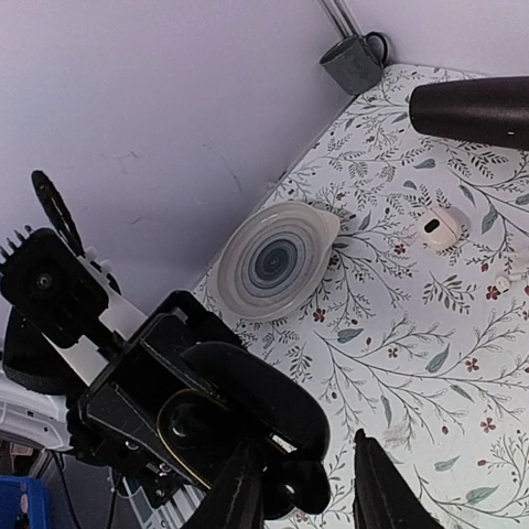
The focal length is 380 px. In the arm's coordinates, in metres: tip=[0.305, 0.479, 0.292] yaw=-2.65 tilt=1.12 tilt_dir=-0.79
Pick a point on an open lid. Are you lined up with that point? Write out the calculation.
Open lid: at (268, 402)
Spot straight below the gripper: (307, 454)
Gap right in the picture ≈ -0.003 m
Gap up in the picture ≈ 0.013 m
Picture right, in the arm's axes = (cos(yaw), sin(yaw)) = (cos(-2.65), sin(-2.65)) = (-0.882, -0.472)
Picture up, in the arm's axes = (-sin(yaw), cos(yaw)) = (0.472, -0.882)
Move = gap right × picture right + gap up × picture up = -0.003 × (-0.882, -0.472) + 0.013 × (0.472, -0.882) = (0.009, -0.010) m
New position = tip + move = (0.305, 0.479) + (0.009, -0.010) = (0.314, 0.469) m
Distance to move = √(0.009² + (-0.010)²) = 0.013 m
Lined up (within 0.02 m)? 0.013 < 0.02, so yes
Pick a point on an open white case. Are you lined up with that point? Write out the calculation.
Open white case: at (440, 227)
Spot straight below the gripper: (307, 454)
Gap right in the picture ≈ 0.030 m
Gap up in the picture ≈ 0.247 m
Picture right, in the arm's axes = (cos(yaw), sin(yaw)) = (cos(-2.65), sin(-2.65)) = (-0.882, -0.472)
Picture up, in the arm's axes = (-sin(yaw), cos(yaw)) = (0.472, -0.882)
Move = gap right × picture right + gap up × picture up = 0.030 × (-0.882, -0.472) + 0.247 × (0.472, -0.882) = (0.090, -0.232) m
New position = tip + move = (0.305, 0.479) + (0.090, -0.232) = (0.395, 0.247) m
Distance to move = √(0.090² + (-0.232)²) = 0.249 m
Lined up (within 0.02 m)? 0.249 ≥ 0.02, so no
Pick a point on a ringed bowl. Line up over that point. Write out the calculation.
Ringed bowl: at (273, 261)
Spot straight below the gripper: (307, 454)
Gap right in the picture ≈ -0.201 m
Gap up in the picture ≈ 0.292 m
Picture right, in the arm's axes = (cos(yaw), sin(yaw)) = (cos(-2.65), sin(-2.65)) = (-0.882, -0.472)
Picture up, in the arm's axes = (-sin(yaw), cos(yaw)) = (0.472, -0.882)
Move = gap right × picture right + gap up × picture up = -0.201 × (-0.882, -0.472) + 0.292 × (0.472, -0.882) = (0.315, -0.163) m
New position = tip + move = (0.305, 0.479) + (0.315, -0.163) = (0.620, 0.316) m
Distance to move = √(0.315² + (-0.163)²) = 0.355 m
Lined up already (within 0.02 m)? 0.355 ≥ 0.02, so no
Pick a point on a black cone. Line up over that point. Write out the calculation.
Black cone: at (494, 112)
Spot straight below the gripper: (307, 454)
Gap right in the picture ≈ 0.140 m
Gap up in the picture ≈ 0.342 m
Picture right, in the arm's axes = (cos(yaw), sin(yaw)) = (cos(-2.65), sin(-2.65)) = (-0.882, -0.472)
Picture up, in the arm's axes = (-sin(yaw), cos(yaw)) = (0.472, -0.882)
Move = gap right × picture right + gap up × picture up = 0.140 × (-0.882, -0.472) + 0.342 × (0.472, -0.882) = (0.038, -0.368) m
New position = tip + move = (0.305, 0.479) + (0.038, -0.368) = (0.343, 0.111) m
Distance to move = √(0.038² + (-0.368)²) = 0.370 m
Lined up already (within 0.02 m)? 0.370 ≥ 0.02, so no
